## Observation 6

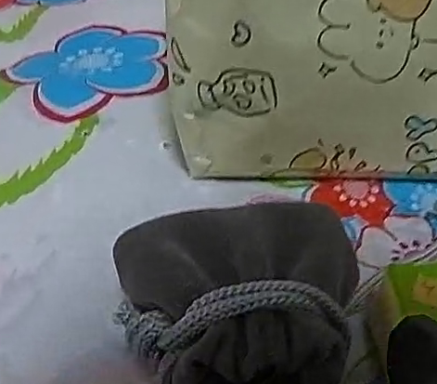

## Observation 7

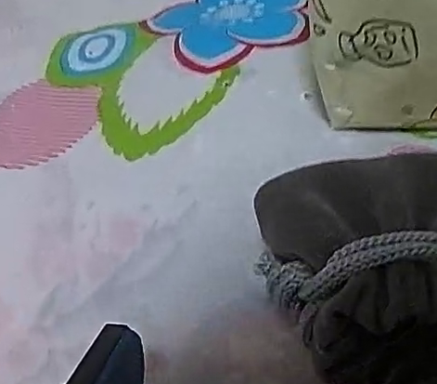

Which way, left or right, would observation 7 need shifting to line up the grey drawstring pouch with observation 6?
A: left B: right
A
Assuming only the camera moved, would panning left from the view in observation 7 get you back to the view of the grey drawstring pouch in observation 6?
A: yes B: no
B
